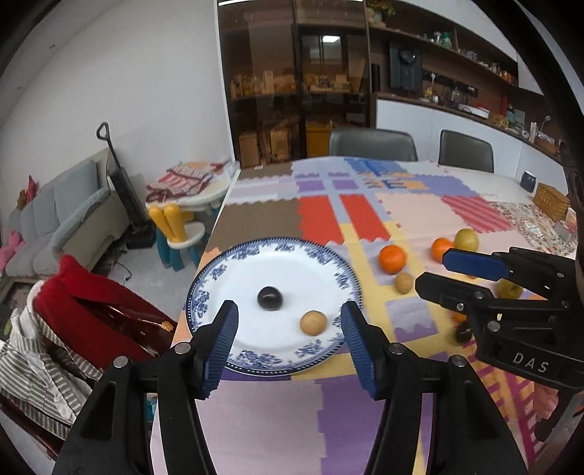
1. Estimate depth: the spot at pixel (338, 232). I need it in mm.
384 mm
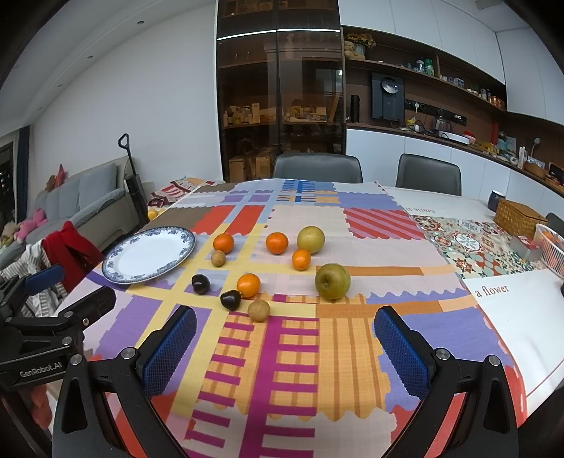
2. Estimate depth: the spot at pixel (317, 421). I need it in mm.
150 mm
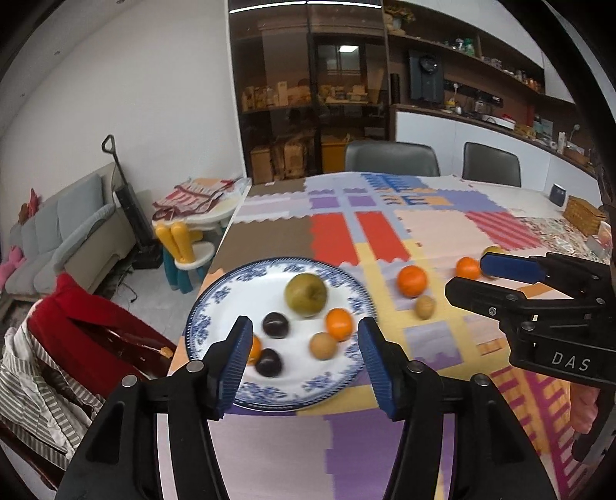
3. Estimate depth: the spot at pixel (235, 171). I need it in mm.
1546 mm
